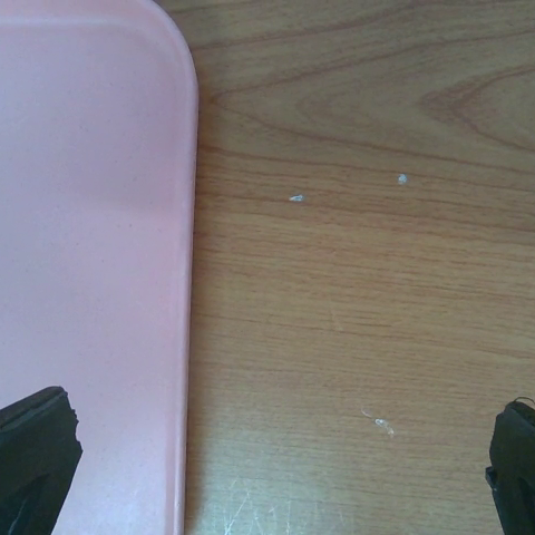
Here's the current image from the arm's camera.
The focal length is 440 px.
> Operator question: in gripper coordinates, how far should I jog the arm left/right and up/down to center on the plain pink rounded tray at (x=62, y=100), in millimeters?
The alignment correction needed for the plain pink rounded tray at (x=62, y=100) in the gripper frame is 80 millimetres to the left and 58 millimetres up.
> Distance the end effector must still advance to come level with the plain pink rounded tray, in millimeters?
Measured along the approach axis, the fingertips are short of the plain pink rounded tray by 90 millimetres.
